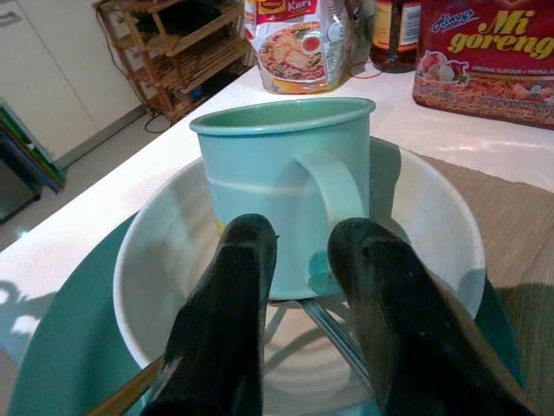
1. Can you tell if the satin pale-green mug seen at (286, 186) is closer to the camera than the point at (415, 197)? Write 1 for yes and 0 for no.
1
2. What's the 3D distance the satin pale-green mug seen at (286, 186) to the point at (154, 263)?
79 mm
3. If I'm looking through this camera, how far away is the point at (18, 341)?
225 mm
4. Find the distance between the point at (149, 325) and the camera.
143 mm
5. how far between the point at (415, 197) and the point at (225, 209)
95 mm
